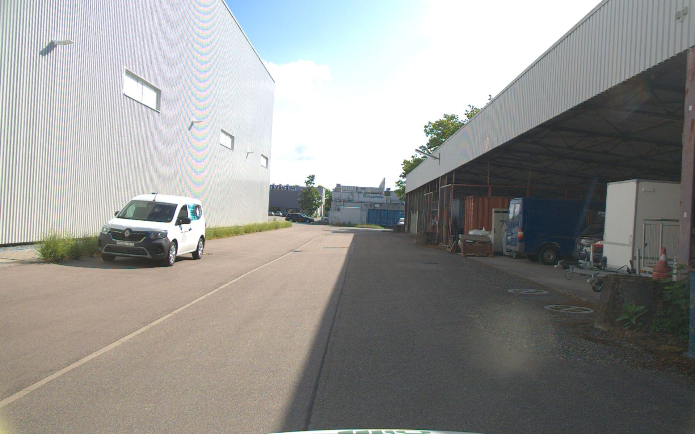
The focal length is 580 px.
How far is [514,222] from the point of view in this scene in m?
21.6

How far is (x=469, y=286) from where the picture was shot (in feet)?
43.7

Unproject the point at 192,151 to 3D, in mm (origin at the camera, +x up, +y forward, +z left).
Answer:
(3315, 32961, 9098)

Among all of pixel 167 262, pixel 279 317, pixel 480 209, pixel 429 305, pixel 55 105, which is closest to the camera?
pixel 279 317

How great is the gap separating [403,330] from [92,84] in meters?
17.1

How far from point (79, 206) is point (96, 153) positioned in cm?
218

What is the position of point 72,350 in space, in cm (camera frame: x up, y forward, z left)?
(-146, 651, 313)

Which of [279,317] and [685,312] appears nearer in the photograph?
[685,312]

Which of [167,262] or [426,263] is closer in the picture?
[167,262]

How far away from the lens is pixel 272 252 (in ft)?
78.6

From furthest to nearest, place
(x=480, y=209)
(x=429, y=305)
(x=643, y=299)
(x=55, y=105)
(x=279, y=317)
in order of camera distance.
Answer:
(x=480, y=209) → (x=55, y=105) → (x=429, y=305) → (x=279, y=317) → (x=643, y=299)

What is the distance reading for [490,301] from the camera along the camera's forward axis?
36.3 ft

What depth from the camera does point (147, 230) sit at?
48.2ft

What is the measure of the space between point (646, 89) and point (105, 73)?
18156mm

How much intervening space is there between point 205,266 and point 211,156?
2212cm

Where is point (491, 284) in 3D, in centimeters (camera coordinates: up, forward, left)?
(-161, 1388, -328)

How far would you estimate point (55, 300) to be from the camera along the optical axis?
9.40m

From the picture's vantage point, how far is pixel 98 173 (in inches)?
844

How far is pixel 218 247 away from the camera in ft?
78.2

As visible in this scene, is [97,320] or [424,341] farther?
[97,320]

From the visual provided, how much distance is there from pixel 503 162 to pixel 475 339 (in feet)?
105

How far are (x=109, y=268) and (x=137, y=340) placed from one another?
24.0ft

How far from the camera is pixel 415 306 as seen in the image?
1018cm
